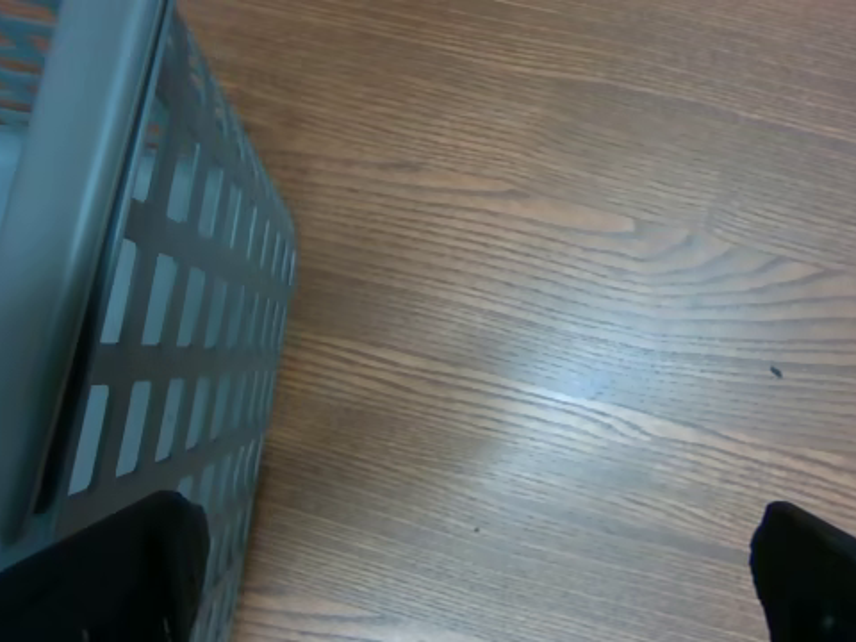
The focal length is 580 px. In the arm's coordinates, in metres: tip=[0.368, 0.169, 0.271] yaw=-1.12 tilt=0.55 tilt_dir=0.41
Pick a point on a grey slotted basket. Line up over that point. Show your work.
Grey slotted basket: pixel (136, 304)
Spot straight below the gripper: (459, 418)
Error right in the image ≈ -0.081 m
Error up in the image ≈ 0.042 m
Image right, in the arm's axes = (cos(yaw), sin(yaw)) = (cos(-1.12), sin(-1.12)) = (0.436, -0.900)
Image up, in the arm's axes = (-sin(yaw), cos(yaw)) = (0.900, 0.436)
Move = error right × image right + error up × image up = -0.081 × (0.436, -0.900) + 0.042 × (0.900, 0.436) = (0.002, 0.091) m
Target = tip + move = (0.368, 0.169) + (0.002, 0.091) = (0.370, 0.260) m
Distance to move = √(0.002² + 0.091²) = 0.091 m
Lined up before moving (within 0.02 m)? 0.091 ≥ 0.02, so no
